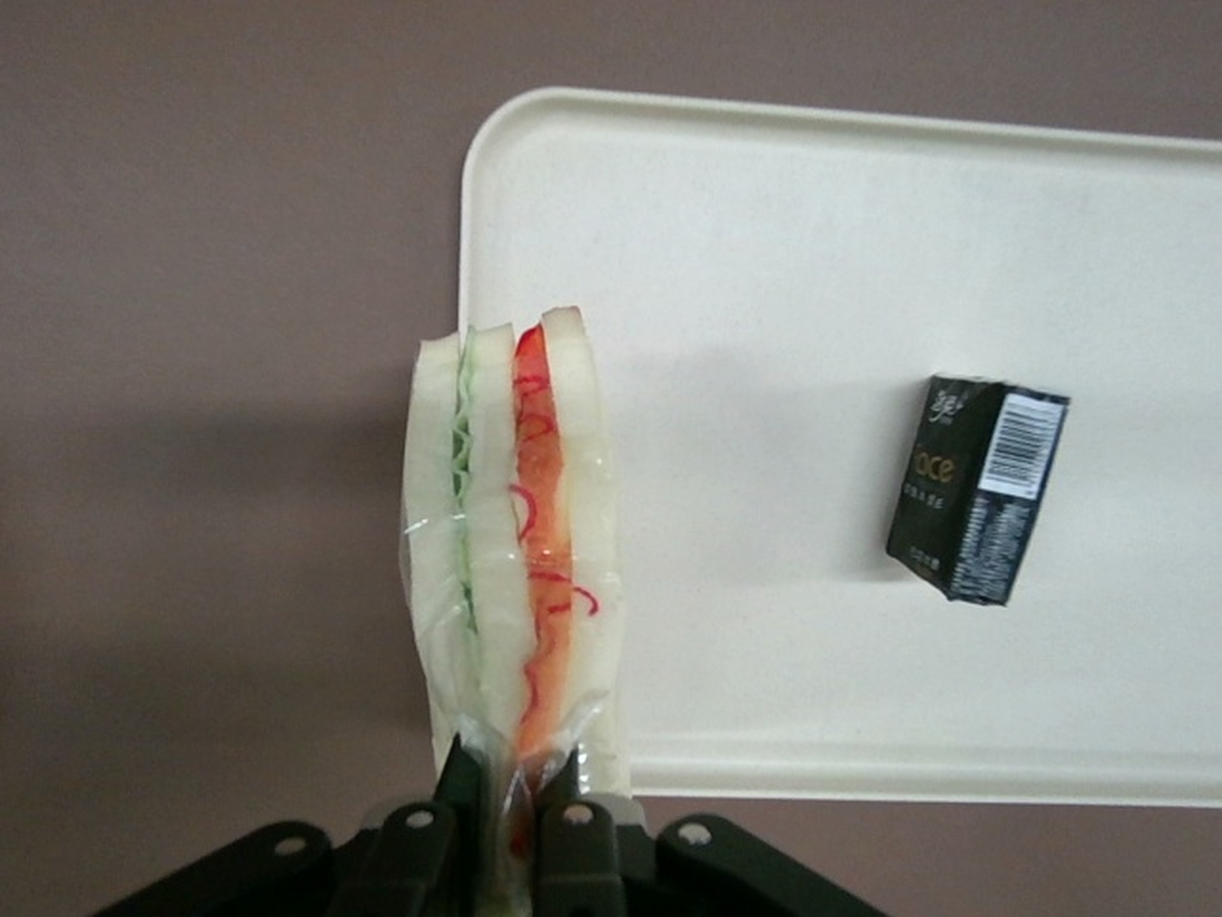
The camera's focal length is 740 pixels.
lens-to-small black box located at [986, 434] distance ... 25.1 cm
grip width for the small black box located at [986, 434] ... 5.0 cm
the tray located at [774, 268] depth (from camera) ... 28.0 cm
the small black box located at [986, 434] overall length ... 7.4 cm
